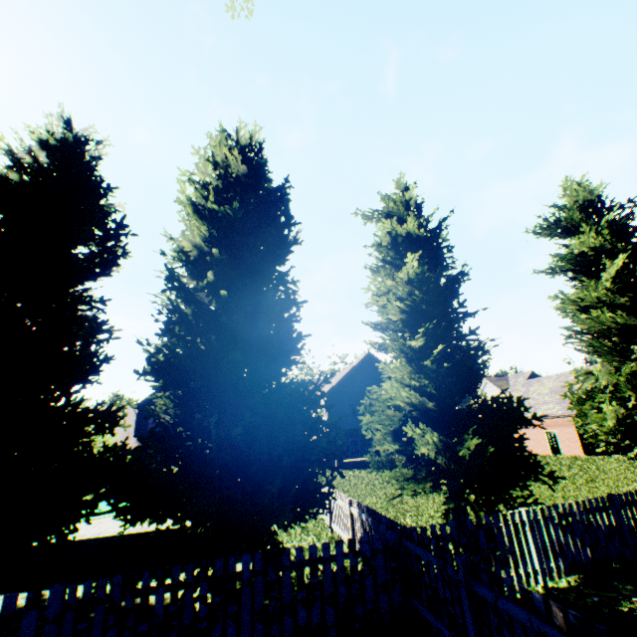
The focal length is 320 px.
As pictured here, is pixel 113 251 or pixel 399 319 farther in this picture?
pixel 399 319

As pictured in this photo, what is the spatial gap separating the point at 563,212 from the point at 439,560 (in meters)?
17.7

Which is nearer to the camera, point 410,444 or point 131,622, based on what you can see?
point 131,622

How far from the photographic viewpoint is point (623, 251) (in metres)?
13.0

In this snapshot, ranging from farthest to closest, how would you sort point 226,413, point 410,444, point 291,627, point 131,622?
point 410,444
point 226,413
point 291,627
point 131,622

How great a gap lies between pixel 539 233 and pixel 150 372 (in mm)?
18042

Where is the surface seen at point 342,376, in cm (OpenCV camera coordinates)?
(255, 608, 3328)

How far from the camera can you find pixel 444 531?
5879 millimetres

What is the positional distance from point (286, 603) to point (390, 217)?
1166cm

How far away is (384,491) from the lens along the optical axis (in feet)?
53.8

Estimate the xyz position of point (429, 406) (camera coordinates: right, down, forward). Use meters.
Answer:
(3.25, 2.58, 9.32)

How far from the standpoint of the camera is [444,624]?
4438 mm

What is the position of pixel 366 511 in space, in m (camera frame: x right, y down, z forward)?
(1.13, 4.49, 7.43)

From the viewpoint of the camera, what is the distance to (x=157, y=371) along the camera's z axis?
251 inches

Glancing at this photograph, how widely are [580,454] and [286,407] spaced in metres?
33.0

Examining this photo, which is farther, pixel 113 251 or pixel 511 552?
pixel 113 251

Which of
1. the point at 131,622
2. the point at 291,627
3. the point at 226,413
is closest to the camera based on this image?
the point at 131,622

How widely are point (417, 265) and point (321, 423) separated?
22.7 feet

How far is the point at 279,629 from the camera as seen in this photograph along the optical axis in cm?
477

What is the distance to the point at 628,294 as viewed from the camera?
495 inches

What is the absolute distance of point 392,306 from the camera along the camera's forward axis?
10242 mm

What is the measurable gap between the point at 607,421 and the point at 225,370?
45.1ft

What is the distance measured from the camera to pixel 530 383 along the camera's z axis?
37188mm
